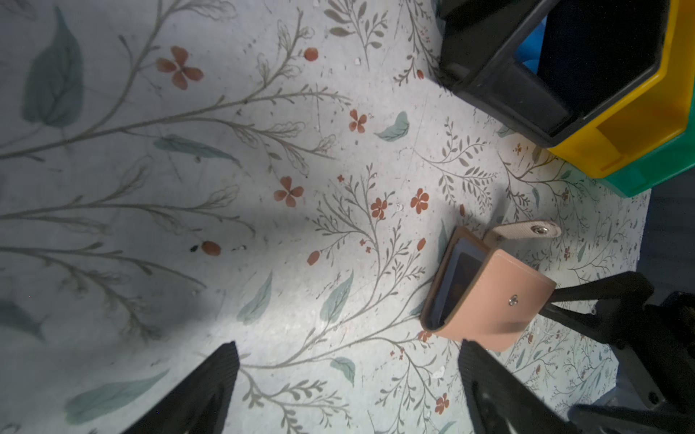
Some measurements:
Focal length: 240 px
end effector tip to the yellow bin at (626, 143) distance (cm) ... 31.7
